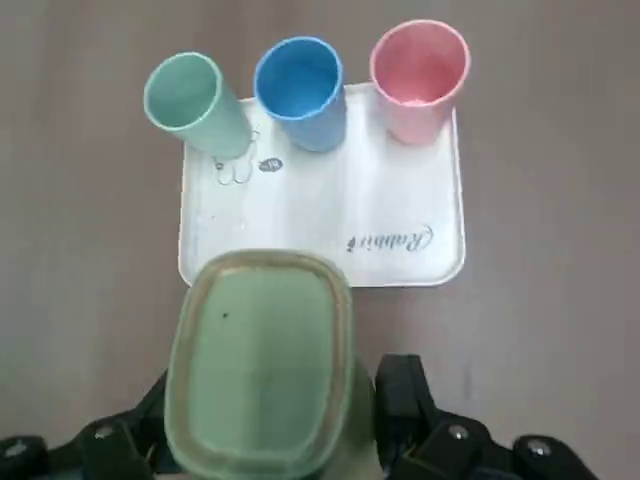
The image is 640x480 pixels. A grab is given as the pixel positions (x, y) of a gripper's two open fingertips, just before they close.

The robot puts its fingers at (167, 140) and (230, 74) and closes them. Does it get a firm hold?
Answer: Yes

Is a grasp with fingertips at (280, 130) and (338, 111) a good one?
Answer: No

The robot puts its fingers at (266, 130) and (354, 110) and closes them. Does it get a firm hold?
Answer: Yes

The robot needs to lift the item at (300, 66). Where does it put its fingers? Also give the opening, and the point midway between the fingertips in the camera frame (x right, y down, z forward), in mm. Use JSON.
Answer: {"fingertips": [[262, 118], [349, 72]], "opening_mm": 90, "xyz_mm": [-16, -137, 357]}

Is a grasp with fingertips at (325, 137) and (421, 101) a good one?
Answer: No

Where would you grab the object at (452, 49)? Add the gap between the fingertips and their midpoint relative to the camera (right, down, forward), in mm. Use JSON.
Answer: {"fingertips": [[366, 85], [472, 81]], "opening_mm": 90, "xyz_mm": [83, -140, 336]}

